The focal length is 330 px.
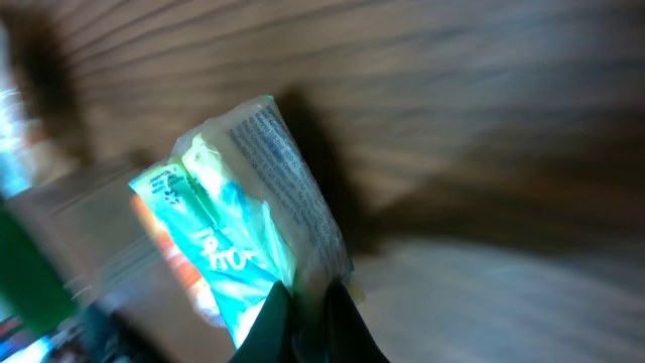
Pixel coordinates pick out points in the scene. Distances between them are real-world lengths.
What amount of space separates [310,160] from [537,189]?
0.06 m

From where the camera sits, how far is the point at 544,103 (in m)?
0.06

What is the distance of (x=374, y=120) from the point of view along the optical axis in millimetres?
85

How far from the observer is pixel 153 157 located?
0.17 m

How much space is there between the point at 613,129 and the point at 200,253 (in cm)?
10.1

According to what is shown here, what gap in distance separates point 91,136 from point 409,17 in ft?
0.74

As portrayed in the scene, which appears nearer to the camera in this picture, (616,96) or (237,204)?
(616,96)

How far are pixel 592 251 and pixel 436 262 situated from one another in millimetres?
36

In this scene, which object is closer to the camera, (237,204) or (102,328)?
(237,204)

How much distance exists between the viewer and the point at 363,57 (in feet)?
0.26

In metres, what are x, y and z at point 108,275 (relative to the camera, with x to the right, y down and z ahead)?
(-0.106, 0.048, 0.163)

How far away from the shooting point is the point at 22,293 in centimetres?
13.7

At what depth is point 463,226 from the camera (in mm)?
83

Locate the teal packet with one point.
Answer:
(253, 232)

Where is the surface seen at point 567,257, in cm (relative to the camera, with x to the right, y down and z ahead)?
(5.5, 1.7, 7.1)

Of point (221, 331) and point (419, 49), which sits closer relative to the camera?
point (419, 49)

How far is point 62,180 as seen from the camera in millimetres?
166

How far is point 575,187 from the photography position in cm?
6.4
